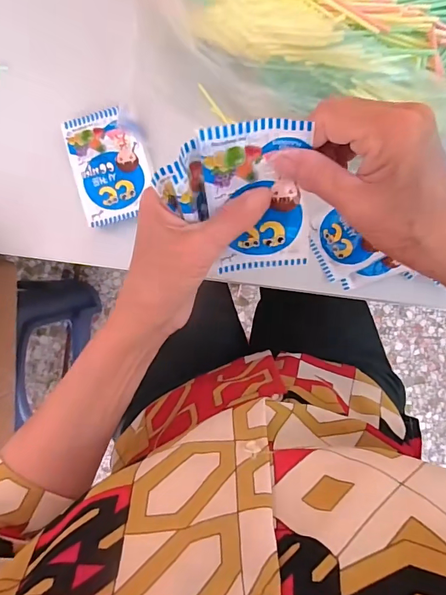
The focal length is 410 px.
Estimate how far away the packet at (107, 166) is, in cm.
38.9
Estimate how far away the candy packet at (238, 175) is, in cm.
26.5
